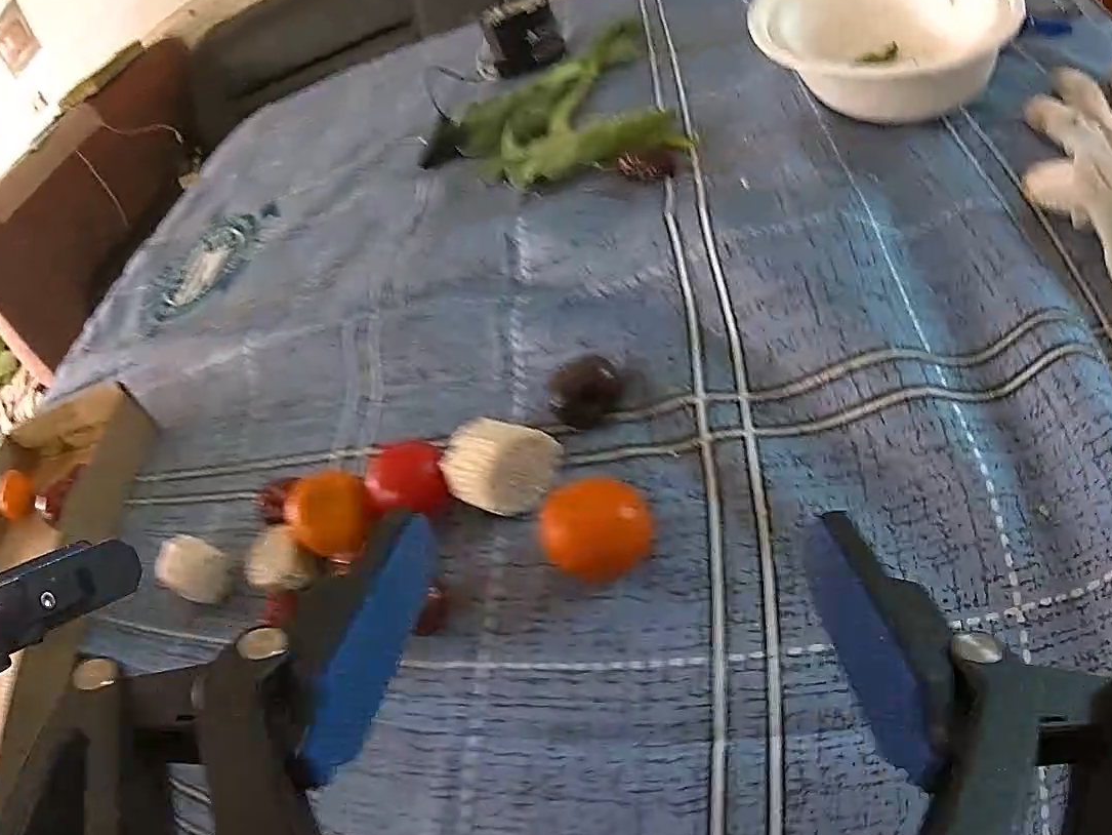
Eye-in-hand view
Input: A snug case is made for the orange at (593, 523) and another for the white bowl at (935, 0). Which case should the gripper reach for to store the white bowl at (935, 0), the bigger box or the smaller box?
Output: the bigger box
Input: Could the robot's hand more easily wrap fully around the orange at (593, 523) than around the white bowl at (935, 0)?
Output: yes
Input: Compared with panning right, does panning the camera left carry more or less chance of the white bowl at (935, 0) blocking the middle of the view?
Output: less
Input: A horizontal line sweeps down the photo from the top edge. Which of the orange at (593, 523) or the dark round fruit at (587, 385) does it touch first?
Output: the dark round fruit
